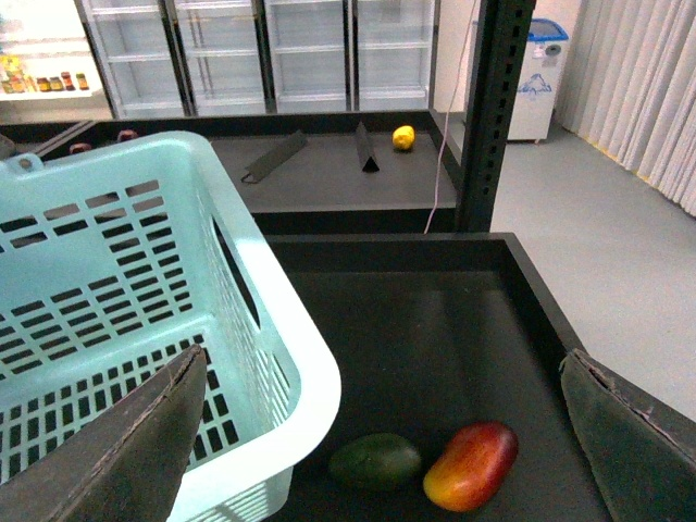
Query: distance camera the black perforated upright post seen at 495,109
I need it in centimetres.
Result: Around 69.5 cm.
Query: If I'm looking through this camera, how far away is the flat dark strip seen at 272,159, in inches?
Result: Roughly 51.5 in from the viewpoint.
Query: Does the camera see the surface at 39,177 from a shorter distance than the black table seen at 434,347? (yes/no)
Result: Yes.
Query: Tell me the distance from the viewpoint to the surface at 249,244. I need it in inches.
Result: Depth: 10.4 in.
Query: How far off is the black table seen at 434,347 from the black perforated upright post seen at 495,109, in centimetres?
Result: Roughly 39.3 cm in a straight line.
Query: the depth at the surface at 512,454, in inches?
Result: Roughly 18.5 in from the viewpoint.
